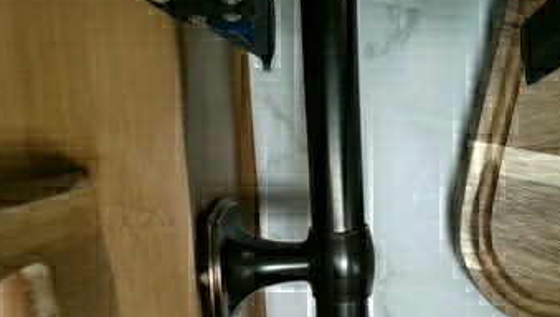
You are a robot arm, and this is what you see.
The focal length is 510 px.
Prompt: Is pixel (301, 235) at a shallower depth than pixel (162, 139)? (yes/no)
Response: no

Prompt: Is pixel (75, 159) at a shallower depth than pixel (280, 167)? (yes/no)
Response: yes

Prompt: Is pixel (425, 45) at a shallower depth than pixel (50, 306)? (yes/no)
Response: no

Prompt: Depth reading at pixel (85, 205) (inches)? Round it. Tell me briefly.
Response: About 6 inches from the camera.

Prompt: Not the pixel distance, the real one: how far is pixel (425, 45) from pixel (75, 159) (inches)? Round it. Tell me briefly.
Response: Approximately 7 inches.

